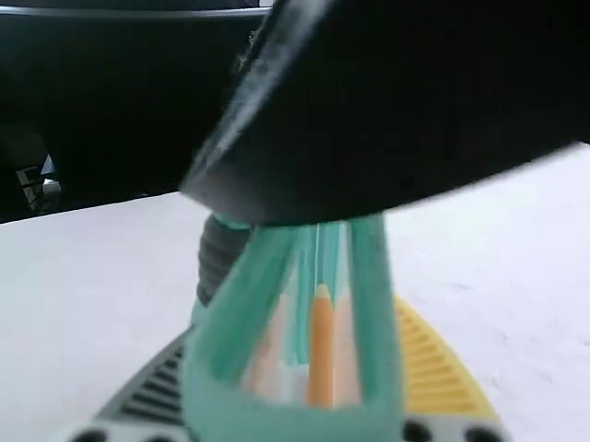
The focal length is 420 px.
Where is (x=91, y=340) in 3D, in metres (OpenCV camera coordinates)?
(-0.156, 0.093, 0.322)

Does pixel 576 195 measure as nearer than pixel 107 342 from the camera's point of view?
No

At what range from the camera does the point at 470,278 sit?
1.187 feet

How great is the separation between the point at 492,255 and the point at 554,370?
12.6cm

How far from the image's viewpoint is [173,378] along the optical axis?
0.286 feet

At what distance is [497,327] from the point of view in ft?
1.038

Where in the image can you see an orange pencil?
(321, 350)

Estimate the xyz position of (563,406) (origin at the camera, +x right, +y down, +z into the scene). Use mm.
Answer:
(169, 118, 260)

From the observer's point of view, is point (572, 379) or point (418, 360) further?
point (572, 379)

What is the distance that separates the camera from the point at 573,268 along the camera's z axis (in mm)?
369

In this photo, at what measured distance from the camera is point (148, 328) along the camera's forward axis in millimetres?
329

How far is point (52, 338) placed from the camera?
32.5 cm

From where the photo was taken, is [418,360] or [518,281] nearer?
[418,360]

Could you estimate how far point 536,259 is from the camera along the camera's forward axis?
1.248ft

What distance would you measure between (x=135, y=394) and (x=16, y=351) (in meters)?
0.303

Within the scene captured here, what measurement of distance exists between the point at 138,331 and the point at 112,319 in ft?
0.093

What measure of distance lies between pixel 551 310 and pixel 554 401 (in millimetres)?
86

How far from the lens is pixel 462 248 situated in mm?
398
